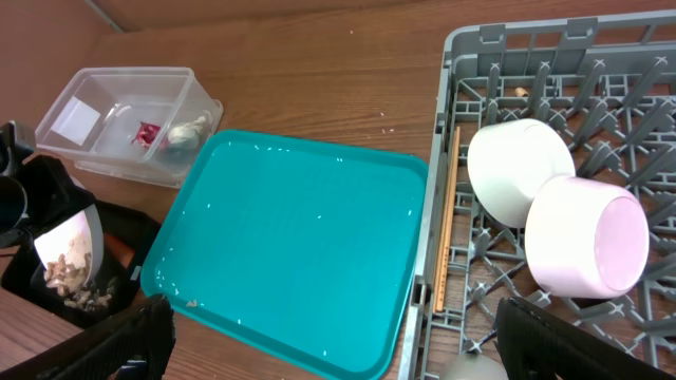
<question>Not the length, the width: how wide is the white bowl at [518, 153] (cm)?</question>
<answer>About 10.6 centimetres.</answer>
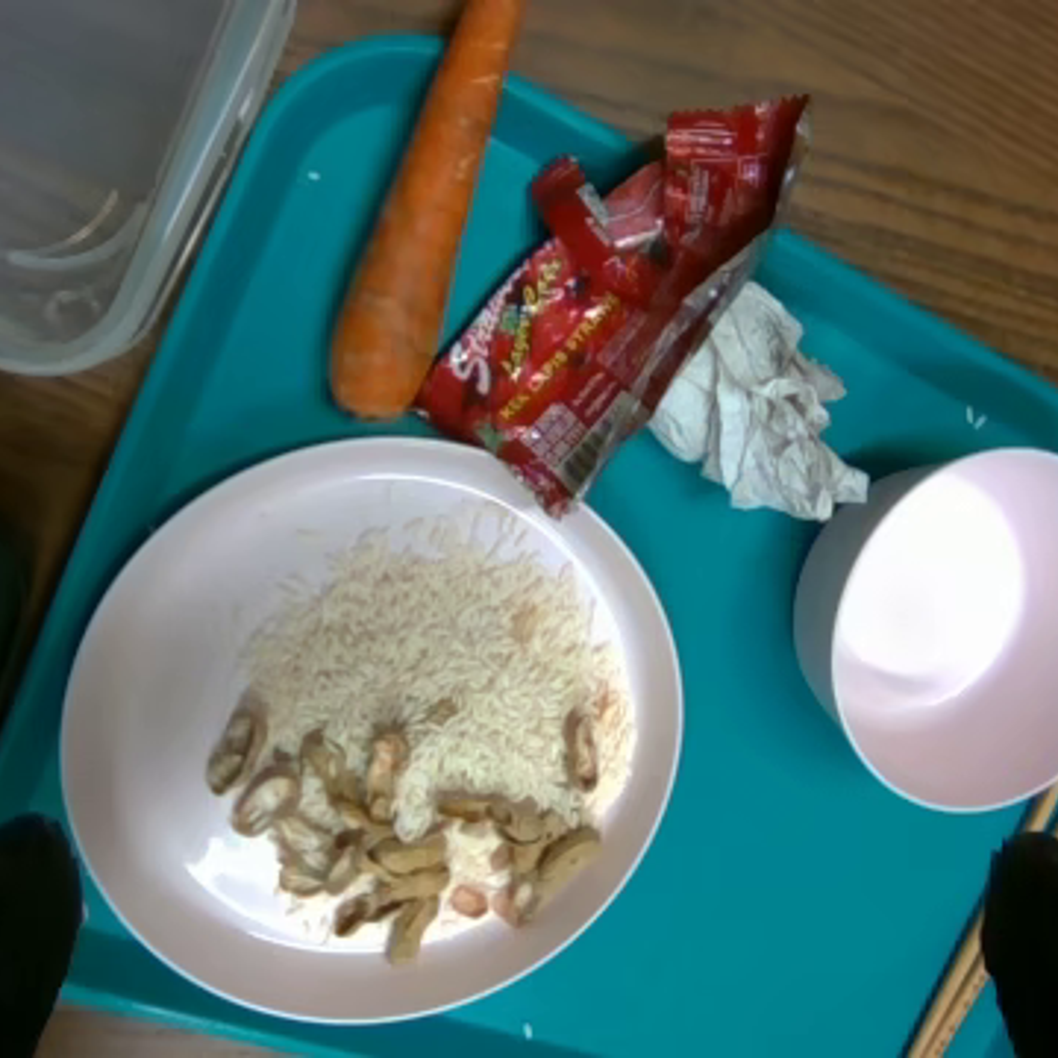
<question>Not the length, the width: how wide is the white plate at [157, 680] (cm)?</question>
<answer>About 18.6 centimetres.</answer>
